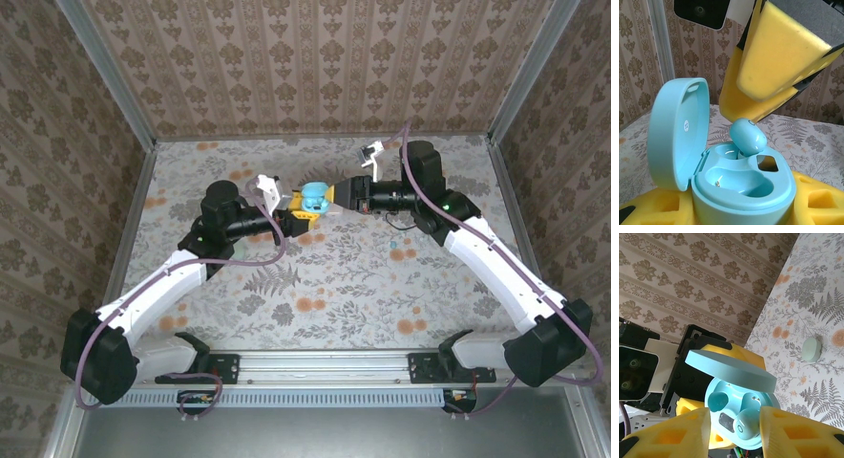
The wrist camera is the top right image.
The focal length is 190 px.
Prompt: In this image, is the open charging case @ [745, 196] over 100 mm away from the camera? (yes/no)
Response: No.

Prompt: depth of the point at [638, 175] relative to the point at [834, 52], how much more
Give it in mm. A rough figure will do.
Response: 383

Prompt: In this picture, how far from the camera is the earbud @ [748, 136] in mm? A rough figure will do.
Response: 90

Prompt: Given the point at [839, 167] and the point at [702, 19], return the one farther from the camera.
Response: point at [839, 167]

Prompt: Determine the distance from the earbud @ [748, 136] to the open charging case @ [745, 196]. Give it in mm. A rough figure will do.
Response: 33

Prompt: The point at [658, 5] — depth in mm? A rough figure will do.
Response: 698

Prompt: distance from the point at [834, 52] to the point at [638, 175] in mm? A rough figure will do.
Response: 507

